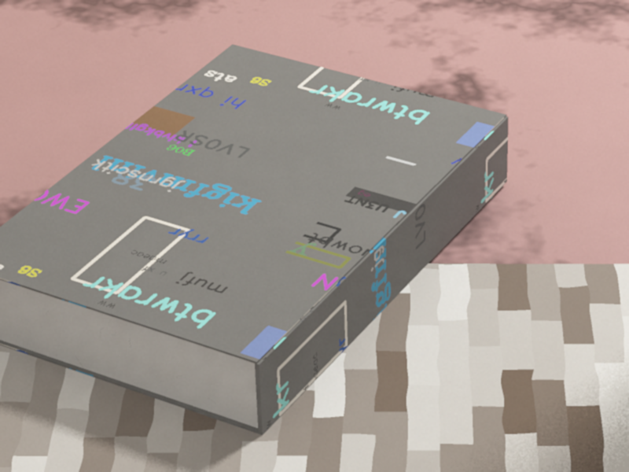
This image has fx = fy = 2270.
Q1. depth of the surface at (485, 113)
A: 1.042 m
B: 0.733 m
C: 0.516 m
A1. A: 1.042 m

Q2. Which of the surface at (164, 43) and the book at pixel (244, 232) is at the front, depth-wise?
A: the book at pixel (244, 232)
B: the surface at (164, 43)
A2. A: the book at pixel (244, 232)

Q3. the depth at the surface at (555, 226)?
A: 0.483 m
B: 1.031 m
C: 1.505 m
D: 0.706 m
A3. B: 1.031 m

